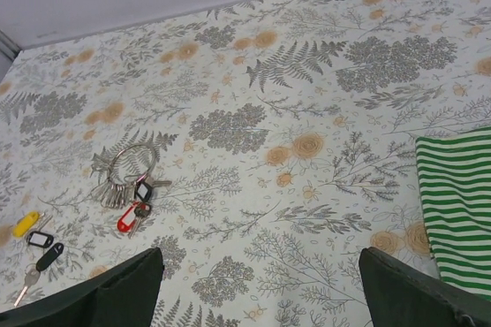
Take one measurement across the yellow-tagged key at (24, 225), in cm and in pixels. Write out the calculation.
True size ≈ 4.8 cm
Endpoints: (14, 236), (36, 212)
Size in the image = √((36 − 14)² + (236 − 212)²) = 33 px
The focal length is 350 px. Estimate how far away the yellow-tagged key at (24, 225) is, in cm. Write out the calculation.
Distance from the camera = focal length × true size ÷ size in the image = 350 × 4.8 ÷ 33 = 50.9 cm
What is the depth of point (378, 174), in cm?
39.4
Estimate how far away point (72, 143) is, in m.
0.59
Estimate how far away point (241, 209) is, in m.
0.43
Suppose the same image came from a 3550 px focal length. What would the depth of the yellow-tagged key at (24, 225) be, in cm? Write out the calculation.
Distance from the camera = focal length × true size ÷ size in the image = 3550 × 4.8 ÷ 33 = 516.4 cm
